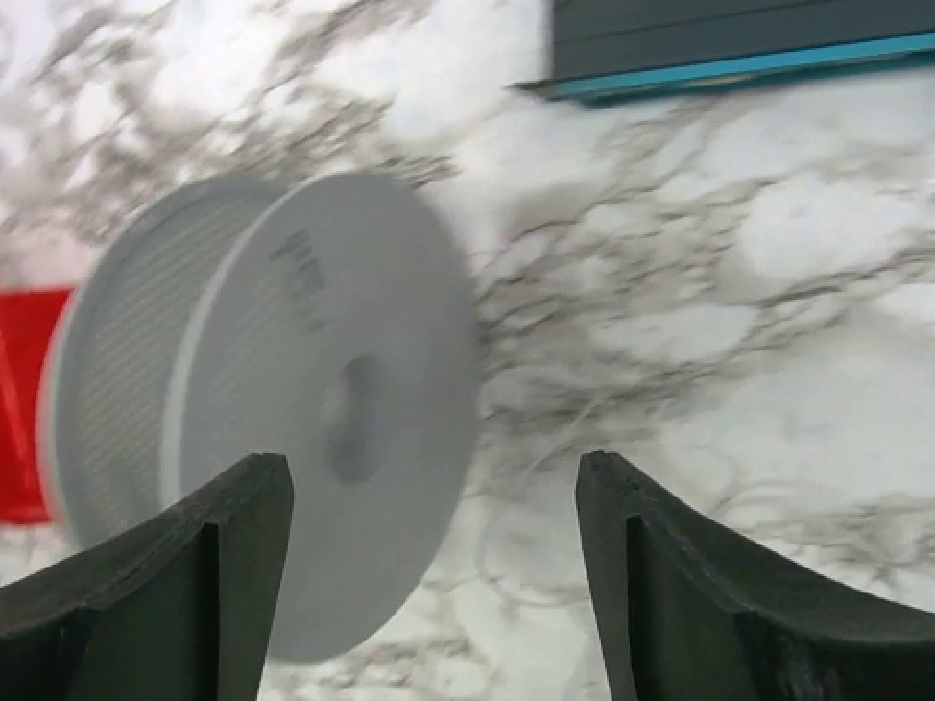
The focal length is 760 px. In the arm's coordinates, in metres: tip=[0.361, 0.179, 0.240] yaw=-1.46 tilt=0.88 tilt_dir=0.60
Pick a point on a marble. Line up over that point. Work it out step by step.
Marble: at (793, 298)
Spot straight below the gripper: (698, 358)
Gap right in the image: about 0.040 m
Gap up in the image: about 0.028 m
Image right, in the arm's axes = (cos(yaw), sin(yaw)) = (cos(-1.46), sin(-1.46)) = (0.111, -0.994)
Image up, in the arm's axes = (-sin(yaw), cos(yaw)) = (0.994, 0.111)
Move = gap right * image right + gap up * image up = 0.040 * (0.111, -0.994) + 0.028 * (0.994, 0.111) = (0.032, -0.037) m
New position = tip + move = (0.361, 0.179) + (0.032, -0.037) = (0.393, 0.142) m
Distance to move = sqrt(0.032^2 + (-0.037)^2) = 0.049 m
Lined up before moving (within 0.02 m)? 0.049 >= 0.02, so no
